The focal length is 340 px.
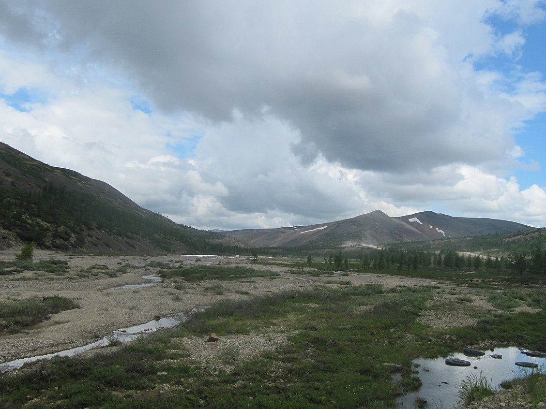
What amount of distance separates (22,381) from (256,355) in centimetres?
1180

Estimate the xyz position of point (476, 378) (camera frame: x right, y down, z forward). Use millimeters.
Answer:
(10772, 9292, 18480)

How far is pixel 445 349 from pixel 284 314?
14.7 meters

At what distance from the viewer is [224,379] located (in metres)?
16.6

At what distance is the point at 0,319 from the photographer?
2370 centimetres

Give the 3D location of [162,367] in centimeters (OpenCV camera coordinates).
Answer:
(-584, 859, 1757)

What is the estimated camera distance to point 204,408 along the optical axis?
1361 centimetres

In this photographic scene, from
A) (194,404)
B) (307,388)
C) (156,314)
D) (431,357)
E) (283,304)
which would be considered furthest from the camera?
(283,304)

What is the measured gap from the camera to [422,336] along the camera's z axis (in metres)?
27.3

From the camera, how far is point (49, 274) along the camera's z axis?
164 feet

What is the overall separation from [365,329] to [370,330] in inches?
16.2

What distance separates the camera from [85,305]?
104ft

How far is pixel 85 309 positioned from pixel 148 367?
1688 centimetres

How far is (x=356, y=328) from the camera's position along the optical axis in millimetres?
28656

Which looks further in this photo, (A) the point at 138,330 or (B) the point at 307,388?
(A) the point at 138,330

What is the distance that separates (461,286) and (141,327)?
67977 millimetres

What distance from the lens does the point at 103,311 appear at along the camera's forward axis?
30.2 metres

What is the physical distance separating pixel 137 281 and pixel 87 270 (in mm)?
10943

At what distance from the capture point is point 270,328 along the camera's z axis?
92.3ft

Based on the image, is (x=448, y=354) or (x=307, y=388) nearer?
(x=307, y=388)

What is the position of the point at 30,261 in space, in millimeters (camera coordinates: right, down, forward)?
(-44516, 10621, 60342)

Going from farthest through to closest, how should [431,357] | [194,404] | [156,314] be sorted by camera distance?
[156,314]
[431,357]
[194,404]

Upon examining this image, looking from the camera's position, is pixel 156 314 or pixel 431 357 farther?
pixel 156 314
